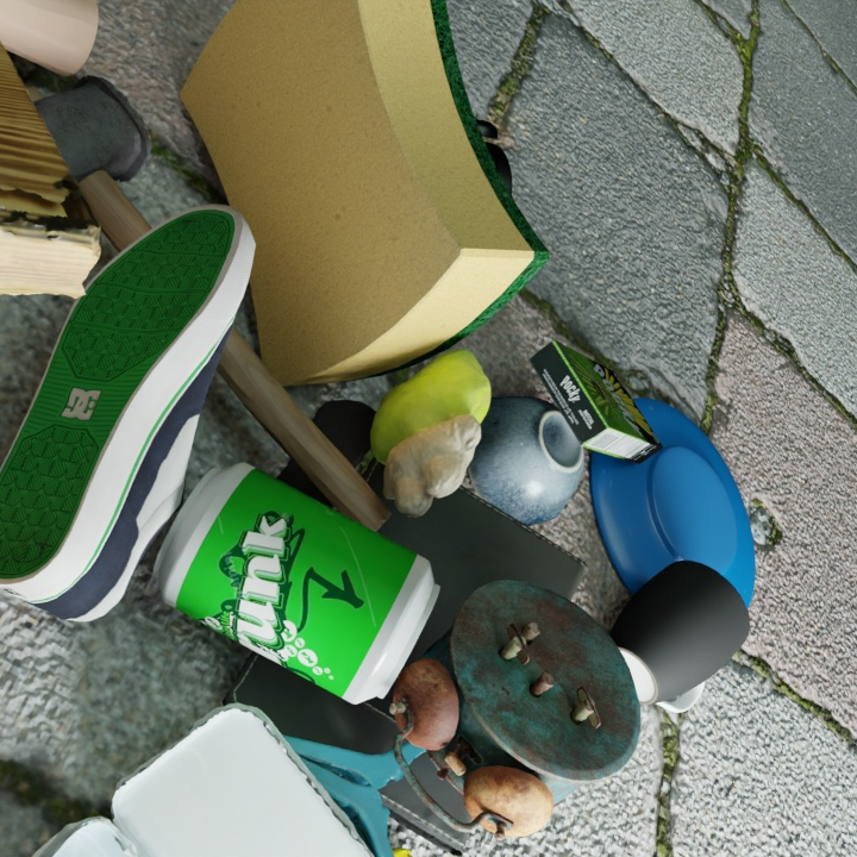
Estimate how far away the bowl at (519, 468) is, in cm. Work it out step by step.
Opposite edges: (526, 397), (526, 525)
Actual span: about 9.7 cm
Span in the image = 525 - 397 = 128 px
Focal length: about 1090 px
Distance from the camera = focal length * actual span / span in the image = 1090 * 9.7 / 128 = 82.6 cm
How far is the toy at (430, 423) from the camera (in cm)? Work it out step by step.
Opposite edges: (425, 366), (425, 514)
Actual span: about 9.1 cm
Span in the image = 514 - 366 = 148 px
Distance from the camera = focal length * actual span / span in the image = 1090 * 9.1 / 148 = 67.0 cm
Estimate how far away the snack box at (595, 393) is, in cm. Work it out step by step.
Opposite edges: (554, 340), (634, 461)
Actual span: about 11.5 cm
Span in the image = sqrt((634 - 554)^2 + (461 - 340)^2) = 145 px
Distance from the camera = focal length * actual span / span in the image = 1090 * 11.5 / 145 = 86.4 cm
